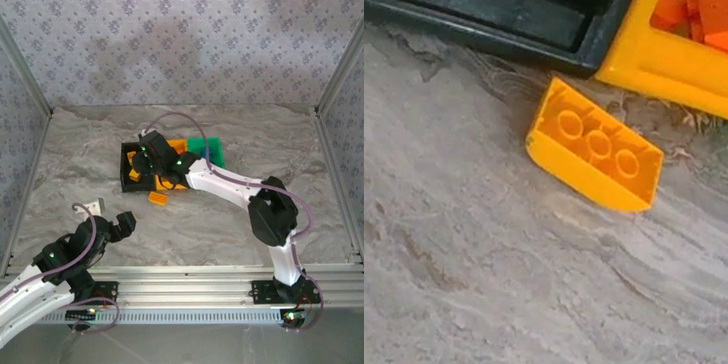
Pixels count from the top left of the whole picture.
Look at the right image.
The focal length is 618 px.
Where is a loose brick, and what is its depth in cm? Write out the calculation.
Position in the image: (592, 145)
Opposite edges: (536, 113), (654, 194)
Size in pixels = √((654 − 536)² + (194 − 113)²) = 143 px
Physical size ≈ 6.3 cm
Distance from the camera = focal length × physical size / size in pixels = 618 × 6.3 / 143 = 27.2 cm
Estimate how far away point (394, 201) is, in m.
0.238
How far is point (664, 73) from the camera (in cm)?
27.8
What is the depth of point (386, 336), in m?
0.218
